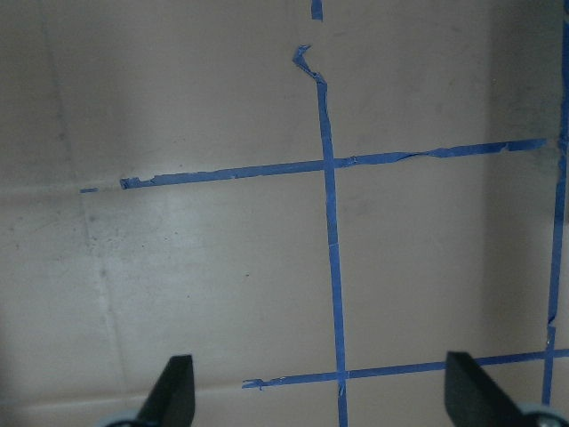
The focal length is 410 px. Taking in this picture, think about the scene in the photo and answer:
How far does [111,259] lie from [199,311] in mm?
108

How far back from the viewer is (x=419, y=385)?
0.475 meters

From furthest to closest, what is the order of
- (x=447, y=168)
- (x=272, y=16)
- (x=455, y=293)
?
(x=455, y=293) > (x=447, y=168) > (x=272, y=16)

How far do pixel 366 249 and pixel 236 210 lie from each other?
143mm

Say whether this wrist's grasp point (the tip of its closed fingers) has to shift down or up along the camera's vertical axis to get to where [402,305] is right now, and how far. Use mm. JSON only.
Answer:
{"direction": "down", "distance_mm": 44}

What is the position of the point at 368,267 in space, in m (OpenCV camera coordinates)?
(0.084, 0.061, 0.440)

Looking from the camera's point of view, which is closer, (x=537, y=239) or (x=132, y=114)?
(x=132, y=114)

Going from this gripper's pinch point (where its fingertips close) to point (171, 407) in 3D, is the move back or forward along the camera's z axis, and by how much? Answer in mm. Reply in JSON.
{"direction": "back", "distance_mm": 42}

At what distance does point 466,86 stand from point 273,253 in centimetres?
25.4

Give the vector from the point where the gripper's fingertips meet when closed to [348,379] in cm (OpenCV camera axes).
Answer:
(5.6, 13.3, 31.1)

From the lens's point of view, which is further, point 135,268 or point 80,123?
point 135,268

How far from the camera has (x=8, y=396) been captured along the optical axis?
0.465 m

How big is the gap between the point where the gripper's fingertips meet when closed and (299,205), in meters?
0.271

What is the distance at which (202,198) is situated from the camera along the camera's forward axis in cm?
41.8

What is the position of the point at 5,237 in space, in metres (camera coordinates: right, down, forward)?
(-0.293, 0.027, 0.422)

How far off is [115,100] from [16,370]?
0.324 m

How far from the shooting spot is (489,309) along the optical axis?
455mm

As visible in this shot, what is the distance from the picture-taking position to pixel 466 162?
0.417 meters

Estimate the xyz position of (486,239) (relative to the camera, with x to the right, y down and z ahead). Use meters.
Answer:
(0.209, 0.031, 0.436)

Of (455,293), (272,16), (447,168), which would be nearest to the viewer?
(272,16)

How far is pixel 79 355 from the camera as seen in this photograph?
0.455 m

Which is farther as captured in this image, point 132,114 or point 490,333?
point 490,333

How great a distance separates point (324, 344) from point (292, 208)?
0.161 meters

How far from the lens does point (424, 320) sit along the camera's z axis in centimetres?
45.6

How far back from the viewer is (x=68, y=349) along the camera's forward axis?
45.3 cm

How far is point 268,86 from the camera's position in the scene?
1.296 feet

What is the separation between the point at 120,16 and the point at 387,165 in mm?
289
